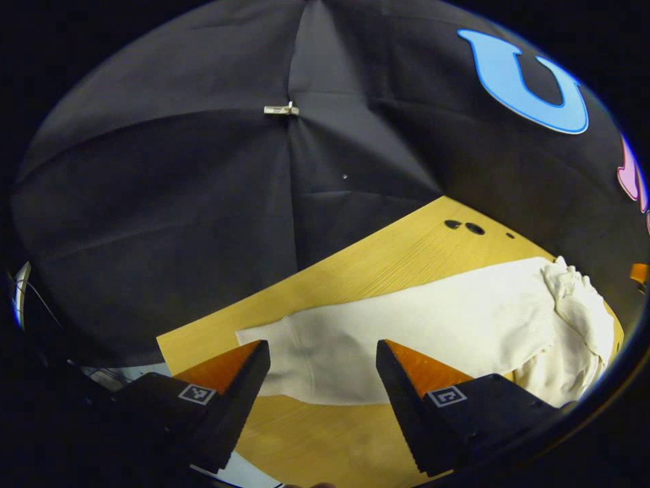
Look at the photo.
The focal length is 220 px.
Give me the depth of the surface at [211, 177].
(A) 48.0cm
(B) 85.1cm
-> A
Quick check: how far is the surface at [232, 383] from the surface at [245, 133]?
(A) 23.0cm
(B) 14.5cm
(C) 57.7cm
(D) 36.4cm
-> C
At what distance from the camera does the surface at [245, 133] appear?
(A) 46.4cm
(B) 21.6cm
-> A
